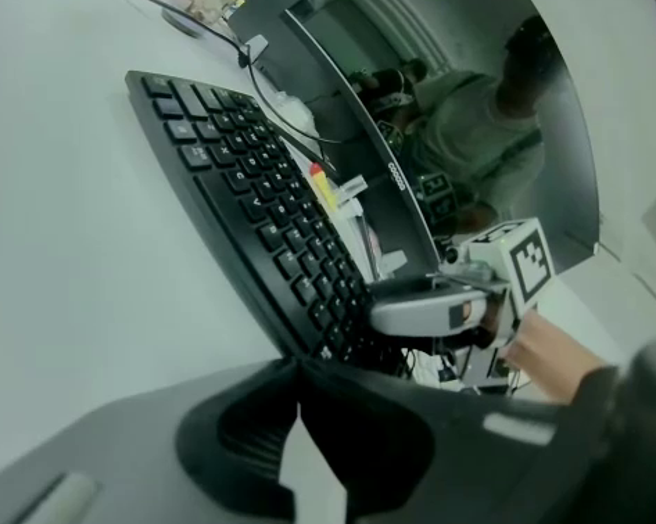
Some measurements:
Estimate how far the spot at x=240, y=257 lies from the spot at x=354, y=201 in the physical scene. 288 mm.
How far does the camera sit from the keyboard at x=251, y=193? 118 mm.
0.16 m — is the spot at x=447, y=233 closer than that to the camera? No.
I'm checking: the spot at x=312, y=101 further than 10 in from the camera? Yes.
